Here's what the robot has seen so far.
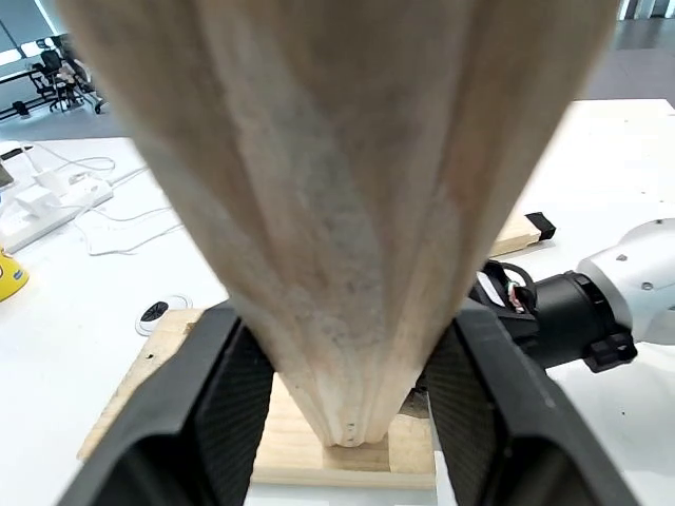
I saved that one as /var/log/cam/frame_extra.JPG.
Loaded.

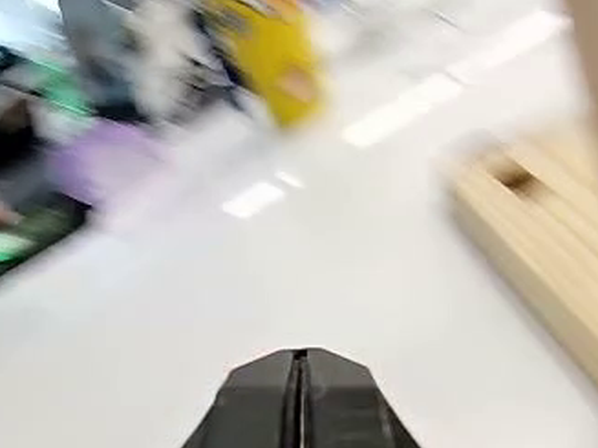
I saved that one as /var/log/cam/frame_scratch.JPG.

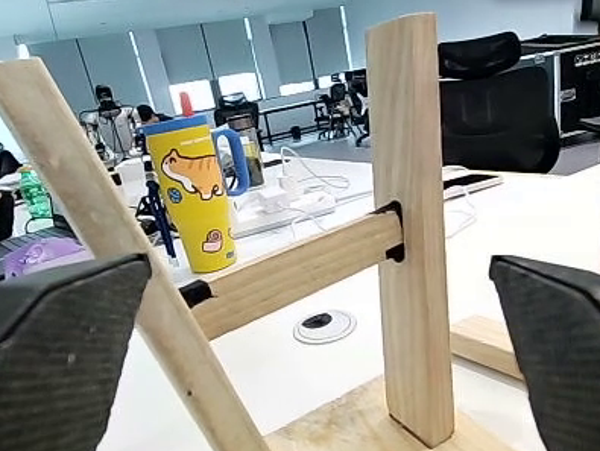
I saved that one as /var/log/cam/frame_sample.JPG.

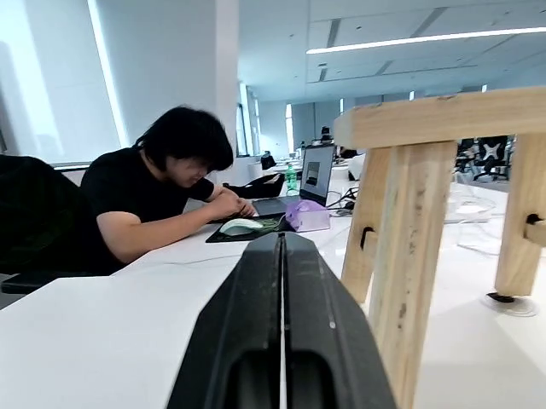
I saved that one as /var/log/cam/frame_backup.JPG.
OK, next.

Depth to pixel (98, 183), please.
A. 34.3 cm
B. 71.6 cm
B
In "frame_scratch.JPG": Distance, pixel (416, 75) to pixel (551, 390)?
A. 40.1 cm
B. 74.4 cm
A
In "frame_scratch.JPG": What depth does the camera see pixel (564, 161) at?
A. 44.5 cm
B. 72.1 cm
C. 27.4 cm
C
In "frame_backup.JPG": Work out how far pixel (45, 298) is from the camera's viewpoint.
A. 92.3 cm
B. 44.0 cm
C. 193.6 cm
B
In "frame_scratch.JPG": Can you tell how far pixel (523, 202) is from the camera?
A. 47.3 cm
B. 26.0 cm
B
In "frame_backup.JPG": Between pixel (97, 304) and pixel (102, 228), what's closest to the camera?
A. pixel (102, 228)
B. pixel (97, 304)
B
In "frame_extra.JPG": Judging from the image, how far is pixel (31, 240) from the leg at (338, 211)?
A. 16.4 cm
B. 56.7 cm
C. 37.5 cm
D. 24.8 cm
B
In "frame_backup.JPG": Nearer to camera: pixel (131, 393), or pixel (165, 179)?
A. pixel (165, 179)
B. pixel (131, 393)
B
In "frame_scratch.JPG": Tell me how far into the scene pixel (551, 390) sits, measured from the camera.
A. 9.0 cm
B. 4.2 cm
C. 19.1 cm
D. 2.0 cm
C
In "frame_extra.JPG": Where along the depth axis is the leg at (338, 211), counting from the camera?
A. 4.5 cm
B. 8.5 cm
A
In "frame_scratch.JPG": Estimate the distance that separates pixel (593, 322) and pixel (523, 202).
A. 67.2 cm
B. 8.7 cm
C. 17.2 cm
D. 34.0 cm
B
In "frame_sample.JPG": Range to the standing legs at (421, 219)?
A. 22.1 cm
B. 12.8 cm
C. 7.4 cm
A
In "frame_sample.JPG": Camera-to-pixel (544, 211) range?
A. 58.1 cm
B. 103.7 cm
A
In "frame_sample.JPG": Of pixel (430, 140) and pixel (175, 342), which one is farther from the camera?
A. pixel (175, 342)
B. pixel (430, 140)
B
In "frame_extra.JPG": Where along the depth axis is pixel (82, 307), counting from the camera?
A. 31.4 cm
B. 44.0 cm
A
